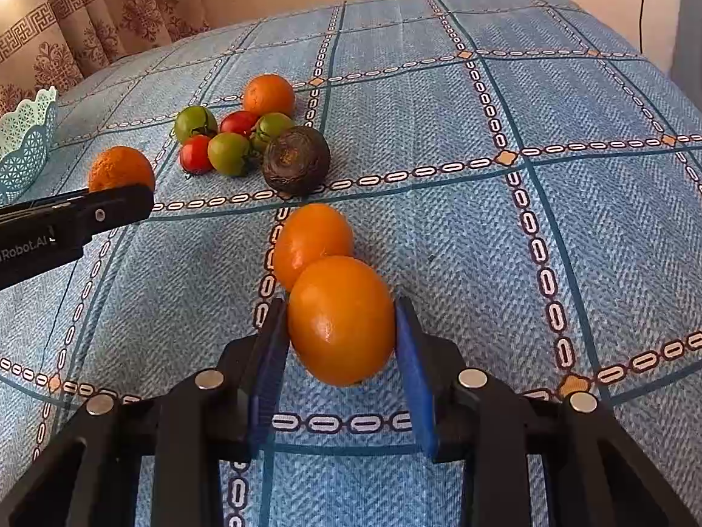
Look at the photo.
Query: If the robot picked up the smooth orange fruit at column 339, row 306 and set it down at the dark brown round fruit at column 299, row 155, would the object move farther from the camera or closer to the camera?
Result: farther
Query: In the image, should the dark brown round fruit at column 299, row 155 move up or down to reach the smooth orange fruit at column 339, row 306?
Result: down
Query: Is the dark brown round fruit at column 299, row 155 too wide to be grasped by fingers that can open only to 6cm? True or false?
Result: False.
